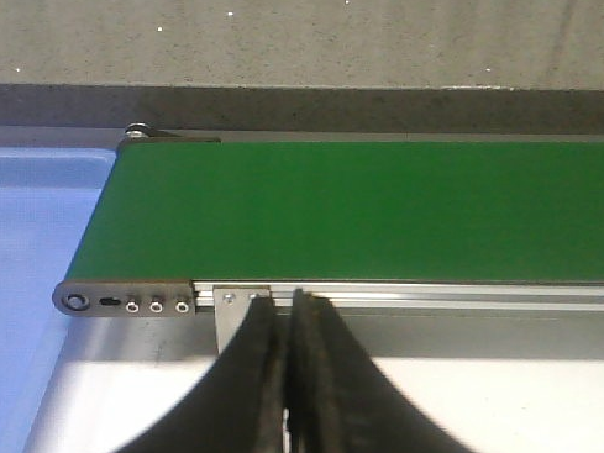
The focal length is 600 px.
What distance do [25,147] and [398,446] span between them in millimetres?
524

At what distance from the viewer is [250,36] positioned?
0.562m

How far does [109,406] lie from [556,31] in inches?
19.72

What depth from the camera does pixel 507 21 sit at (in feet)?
1.942

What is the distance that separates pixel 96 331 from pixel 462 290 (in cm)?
24.1

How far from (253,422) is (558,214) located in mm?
372

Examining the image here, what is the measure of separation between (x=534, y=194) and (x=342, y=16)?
290 mm

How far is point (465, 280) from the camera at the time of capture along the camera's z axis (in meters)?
0.356

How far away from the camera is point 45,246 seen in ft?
1.549

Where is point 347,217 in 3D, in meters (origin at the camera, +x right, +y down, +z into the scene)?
(0.030, -0.006, 0.397)

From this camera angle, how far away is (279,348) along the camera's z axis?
0.108 meters

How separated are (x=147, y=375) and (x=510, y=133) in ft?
1.135

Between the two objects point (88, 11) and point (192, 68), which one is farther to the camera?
point (88, 11)

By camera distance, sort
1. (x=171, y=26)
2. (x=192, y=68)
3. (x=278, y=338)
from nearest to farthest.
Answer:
(x=278, y=338) < (x=192, y=68) < (x=171, y=26)

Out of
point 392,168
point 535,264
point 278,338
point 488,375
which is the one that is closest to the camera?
point 278,338

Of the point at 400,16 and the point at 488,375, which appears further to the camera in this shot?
the point at 400,16

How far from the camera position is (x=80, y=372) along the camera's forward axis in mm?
387

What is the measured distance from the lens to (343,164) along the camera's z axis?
44.2cm

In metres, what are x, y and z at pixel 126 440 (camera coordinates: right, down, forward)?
(-0.100, 0.121, 0.351)

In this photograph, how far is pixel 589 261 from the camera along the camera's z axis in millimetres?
369

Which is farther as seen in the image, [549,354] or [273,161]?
[273,161]

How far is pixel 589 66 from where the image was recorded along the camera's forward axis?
1.681ft

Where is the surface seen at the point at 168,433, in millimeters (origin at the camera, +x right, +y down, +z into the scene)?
(-16, 24, 72)
